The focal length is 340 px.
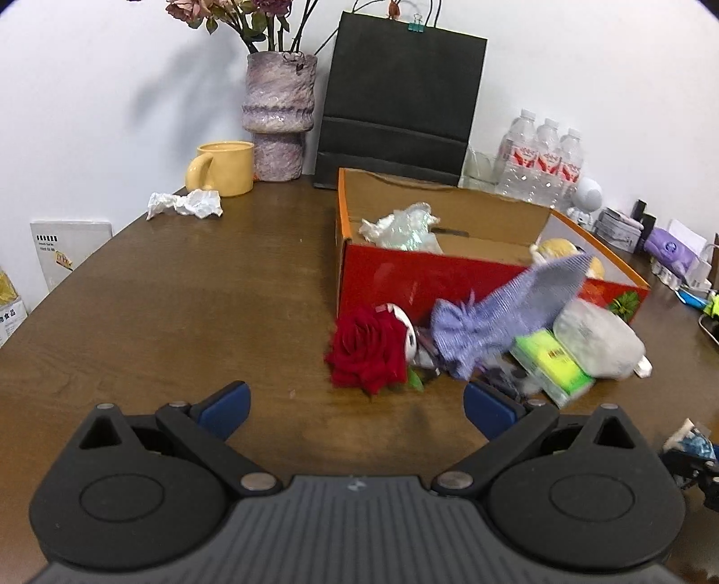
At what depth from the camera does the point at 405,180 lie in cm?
41.7

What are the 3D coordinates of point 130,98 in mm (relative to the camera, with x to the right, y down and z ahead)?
(-532, -474, 540)

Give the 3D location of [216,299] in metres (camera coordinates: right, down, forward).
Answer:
(-0.120, -0.002, 0.267)

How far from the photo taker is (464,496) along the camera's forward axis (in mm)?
55

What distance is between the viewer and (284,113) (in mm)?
492

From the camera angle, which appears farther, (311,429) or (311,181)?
(311,181)

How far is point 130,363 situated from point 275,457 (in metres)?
0.13

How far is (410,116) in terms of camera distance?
0.50 metres

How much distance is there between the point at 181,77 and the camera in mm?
531

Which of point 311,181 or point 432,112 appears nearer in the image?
point 432,112

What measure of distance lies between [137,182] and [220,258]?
578 millimetres

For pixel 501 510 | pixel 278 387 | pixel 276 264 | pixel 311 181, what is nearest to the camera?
pixel 501 510

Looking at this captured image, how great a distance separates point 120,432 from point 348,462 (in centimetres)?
12.7

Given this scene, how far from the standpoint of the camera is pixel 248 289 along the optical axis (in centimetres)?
28.5

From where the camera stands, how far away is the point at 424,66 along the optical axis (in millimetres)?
452

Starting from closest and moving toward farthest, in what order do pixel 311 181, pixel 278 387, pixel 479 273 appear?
pixel 278 387
pixel 479 273
pixel 311 181

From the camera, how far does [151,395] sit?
6.99 inches

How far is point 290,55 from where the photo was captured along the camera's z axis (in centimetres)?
43.1

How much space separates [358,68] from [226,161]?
264mm

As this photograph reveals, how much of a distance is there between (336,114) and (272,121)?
10.7cm

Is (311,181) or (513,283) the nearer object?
(513,283)

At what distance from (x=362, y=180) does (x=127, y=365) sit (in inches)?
13.48

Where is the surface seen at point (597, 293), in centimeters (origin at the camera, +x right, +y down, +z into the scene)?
(22.2, -0.8, 25.6)
